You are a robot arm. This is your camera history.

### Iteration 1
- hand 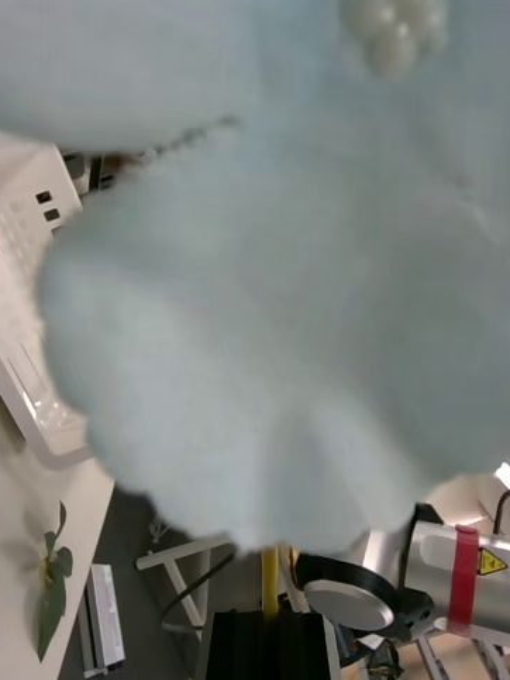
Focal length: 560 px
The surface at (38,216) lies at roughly 0.77 m from the camera.
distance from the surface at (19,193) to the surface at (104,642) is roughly 1.88 m

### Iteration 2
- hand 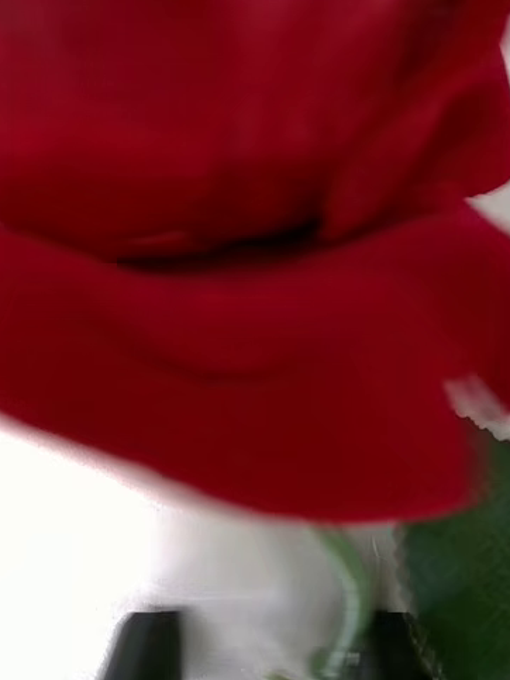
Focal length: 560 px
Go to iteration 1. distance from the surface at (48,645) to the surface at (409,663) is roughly 5.54 m
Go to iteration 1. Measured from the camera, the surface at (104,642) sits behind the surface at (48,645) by 1.49 m.
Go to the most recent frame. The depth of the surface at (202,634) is 0.11 m.
